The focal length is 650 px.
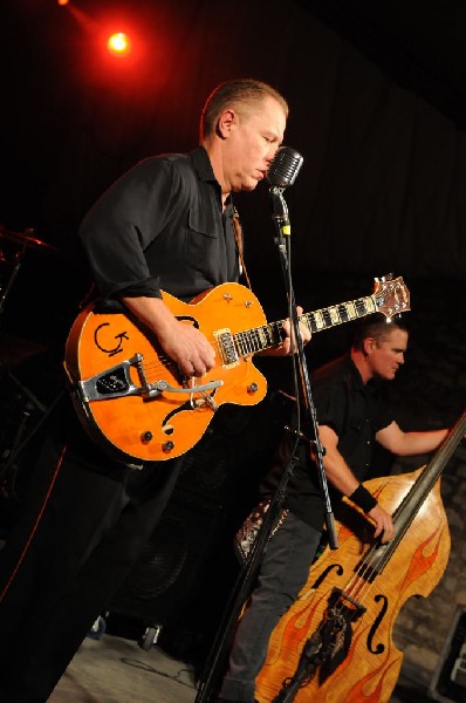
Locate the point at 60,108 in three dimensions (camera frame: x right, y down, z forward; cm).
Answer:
(-165, -232, 625)

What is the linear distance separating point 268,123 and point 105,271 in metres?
0.98

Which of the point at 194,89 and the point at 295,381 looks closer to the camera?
the point at 295,381

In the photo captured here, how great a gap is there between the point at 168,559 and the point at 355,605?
1625 mm

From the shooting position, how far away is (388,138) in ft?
21.6

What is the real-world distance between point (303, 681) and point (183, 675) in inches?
44.2

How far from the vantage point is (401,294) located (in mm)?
3385

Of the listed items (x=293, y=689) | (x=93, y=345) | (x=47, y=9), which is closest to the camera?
(x=93, y=345)

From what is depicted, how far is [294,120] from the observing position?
6410mm

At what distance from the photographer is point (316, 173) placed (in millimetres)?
6770

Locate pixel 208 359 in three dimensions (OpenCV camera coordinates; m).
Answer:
(-0.08, 0.03, 2.30)

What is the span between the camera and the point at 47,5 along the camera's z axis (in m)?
5.89

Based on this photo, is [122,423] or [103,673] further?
[103,673]

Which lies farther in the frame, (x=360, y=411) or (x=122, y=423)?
(x=360, y=411)

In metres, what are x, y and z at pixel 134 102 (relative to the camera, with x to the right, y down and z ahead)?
(-0.94, -2.38, 6.25)

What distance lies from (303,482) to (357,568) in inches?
24.0

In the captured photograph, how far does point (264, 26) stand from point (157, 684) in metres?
5.46

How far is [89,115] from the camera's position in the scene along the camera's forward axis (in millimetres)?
6250

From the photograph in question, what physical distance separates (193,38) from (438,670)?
5796 mm

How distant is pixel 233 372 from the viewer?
8.46 ft

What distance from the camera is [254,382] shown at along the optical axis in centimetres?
265

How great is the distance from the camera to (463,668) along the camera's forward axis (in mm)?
5145

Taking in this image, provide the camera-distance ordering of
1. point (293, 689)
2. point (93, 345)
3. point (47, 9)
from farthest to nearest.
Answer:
point (47, 9) → point (293, 689) → point (93, 345)
